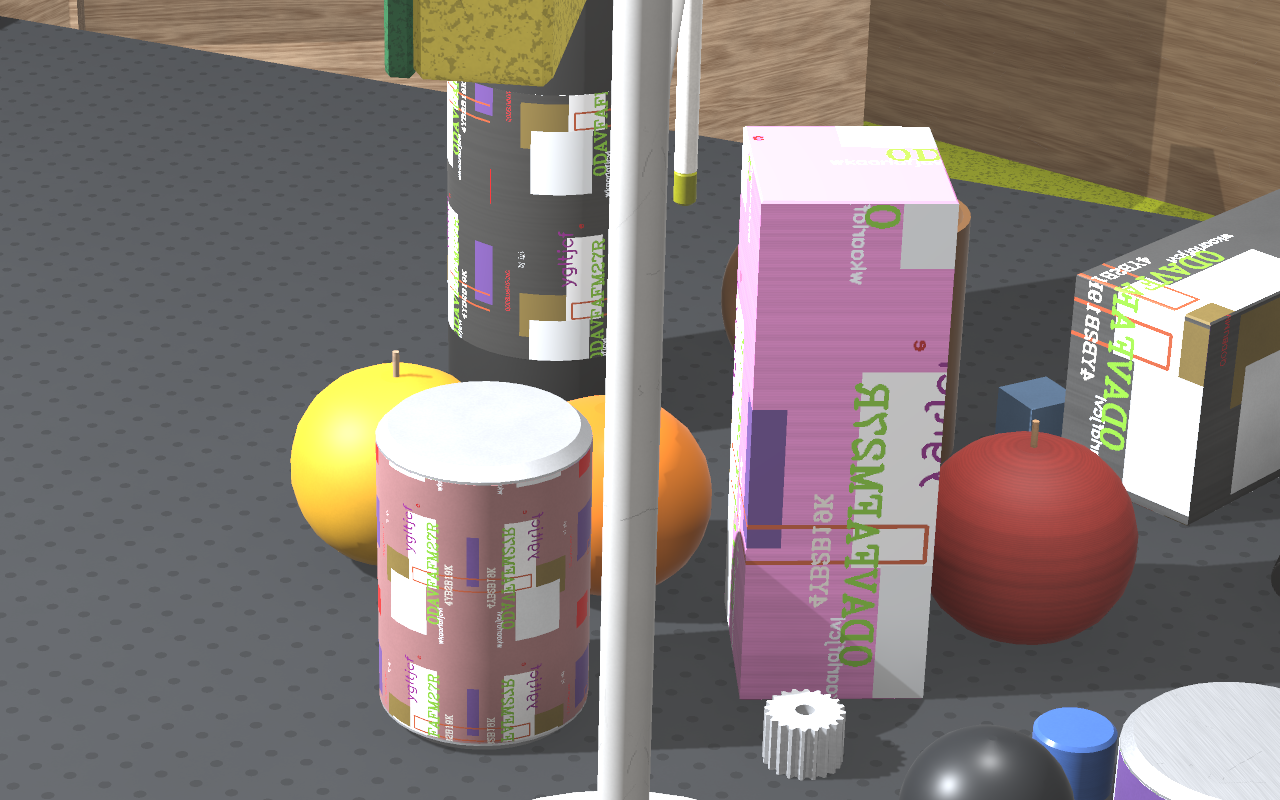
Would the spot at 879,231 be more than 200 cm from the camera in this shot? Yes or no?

No

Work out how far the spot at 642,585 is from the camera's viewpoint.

Approx. 89.4 cm

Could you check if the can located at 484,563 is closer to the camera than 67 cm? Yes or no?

No

